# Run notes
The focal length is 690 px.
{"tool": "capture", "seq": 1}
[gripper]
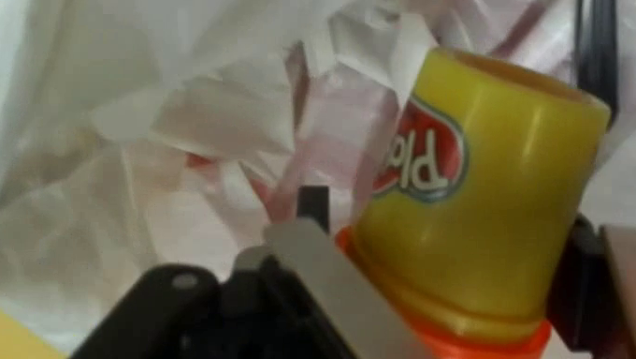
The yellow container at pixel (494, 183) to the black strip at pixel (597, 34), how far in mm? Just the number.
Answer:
134
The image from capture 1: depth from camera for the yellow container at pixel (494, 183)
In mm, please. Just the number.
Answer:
131
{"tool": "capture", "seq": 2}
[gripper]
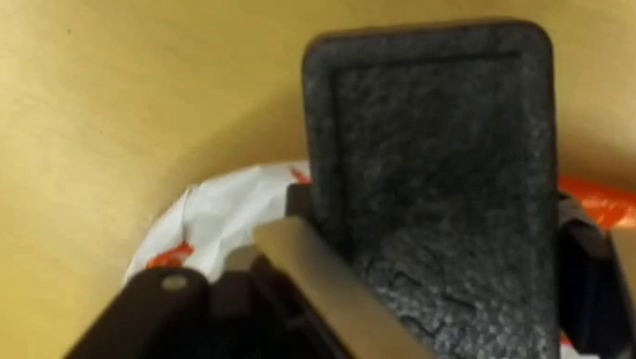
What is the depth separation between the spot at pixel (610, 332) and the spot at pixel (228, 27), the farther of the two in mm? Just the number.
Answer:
144
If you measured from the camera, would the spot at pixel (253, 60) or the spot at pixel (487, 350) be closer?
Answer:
spot at pixel (487, 350)
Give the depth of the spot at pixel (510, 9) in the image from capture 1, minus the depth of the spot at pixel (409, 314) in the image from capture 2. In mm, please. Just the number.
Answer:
101
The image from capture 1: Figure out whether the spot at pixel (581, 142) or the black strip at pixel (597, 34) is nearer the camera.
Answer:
spot at pixel (581, 142)
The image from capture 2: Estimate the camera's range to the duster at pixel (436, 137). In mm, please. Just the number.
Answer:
135
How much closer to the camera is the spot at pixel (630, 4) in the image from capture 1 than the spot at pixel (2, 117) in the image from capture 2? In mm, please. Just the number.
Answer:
88
